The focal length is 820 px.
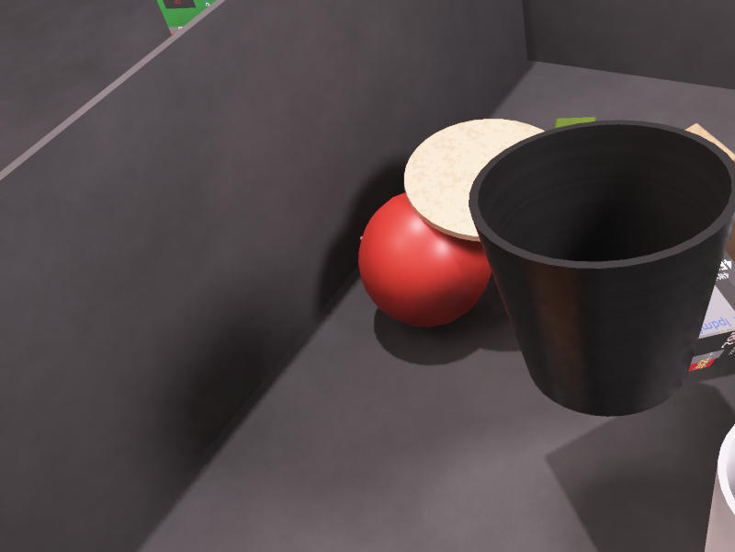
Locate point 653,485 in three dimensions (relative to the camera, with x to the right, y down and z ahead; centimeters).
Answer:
(14.4, 10.5, 41.3)

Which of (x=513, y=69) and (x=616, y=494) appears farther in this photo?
(x=513, y=69)

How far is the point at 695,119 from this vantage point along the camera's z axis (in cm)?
60.2

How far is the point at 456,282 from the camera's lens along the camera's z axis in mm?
467

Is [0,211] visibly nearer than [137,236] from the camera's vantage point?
Yes

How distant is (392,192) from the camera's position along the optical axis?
0.583 meters

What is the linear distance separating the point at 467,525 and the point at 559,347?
189 millimetres

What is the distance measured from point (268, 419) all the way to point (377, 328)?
0.294ft

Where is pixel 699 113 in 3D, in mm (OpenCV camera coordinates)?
(245, -119, 606)

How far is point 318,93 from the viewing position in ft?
1.592

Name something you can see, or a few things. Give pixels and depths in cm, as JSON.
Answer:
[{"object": "cup", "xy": [606, 213], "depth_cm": 30.2}]

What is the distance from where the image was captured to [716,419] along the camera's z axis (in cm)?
43.1

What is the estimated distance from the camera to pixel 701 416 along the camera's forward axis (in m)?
0.434

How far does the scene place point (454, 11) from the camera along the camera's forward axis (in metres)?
0.585

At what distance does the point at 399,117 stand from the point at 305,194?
10.5 centimetres

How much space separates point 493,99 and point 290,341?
280 millimetres

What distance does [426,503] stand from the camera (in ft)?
1.421

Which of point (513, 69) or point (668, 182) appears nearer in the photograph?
point (668, 182)
